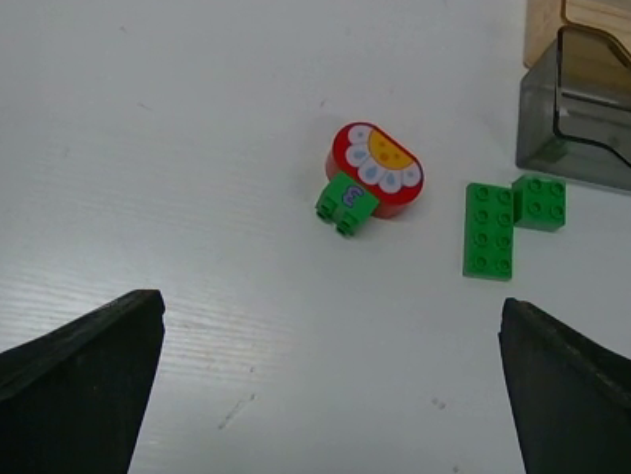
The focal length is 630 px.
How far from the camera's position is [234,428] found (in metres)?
0.37

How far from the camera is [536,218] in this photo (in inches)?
16.04

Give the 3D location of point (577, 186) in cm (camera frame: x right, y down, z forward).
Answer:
(18.8, -3.6, 43.7)

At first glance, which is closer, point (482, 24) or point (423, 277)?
point (423, 277)

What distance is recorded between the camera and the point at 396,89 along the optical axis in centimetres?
43.7

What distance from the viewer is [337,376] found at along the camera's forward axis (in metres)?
0.38

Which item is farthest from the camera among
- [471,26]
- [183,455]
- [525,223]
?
[471,26]

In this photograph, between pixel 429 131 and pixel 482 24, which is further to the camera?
pixel 482 24

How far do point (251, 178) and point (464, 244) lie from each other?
148 millimetres

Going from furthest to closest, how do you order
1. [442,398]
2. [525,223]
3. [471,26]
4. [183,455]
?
[471,26]
[525,223]
[442,398]
[183,455]

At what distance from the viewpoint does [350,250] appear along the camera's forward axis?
0.40m

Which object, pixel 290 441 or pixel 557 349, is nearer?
pixel 557 349

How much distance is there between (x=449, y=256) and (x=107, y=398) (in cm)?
31.9

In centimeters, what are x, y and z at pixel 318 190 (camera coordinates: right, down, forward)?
(0.3, -3.1, 41.1)

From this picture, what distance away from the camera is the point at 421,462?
1.239ft

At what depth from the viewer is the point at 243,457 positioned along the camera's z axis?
1.201 feet

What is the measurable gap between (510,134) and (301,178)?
0.16 meters

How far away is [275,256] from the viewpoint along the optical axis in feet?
1.30

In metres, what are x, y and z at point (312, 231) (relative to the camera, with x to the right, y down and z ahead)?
(-0.002, -0.003, 0.404)

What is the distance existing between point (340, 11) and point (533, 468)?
0.39 meters

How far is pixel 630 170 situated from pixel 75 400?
39.9cm

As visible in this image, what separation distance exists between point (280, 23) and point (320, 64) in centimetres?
4.1

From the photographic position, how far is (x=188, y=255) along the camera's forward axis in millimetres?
390
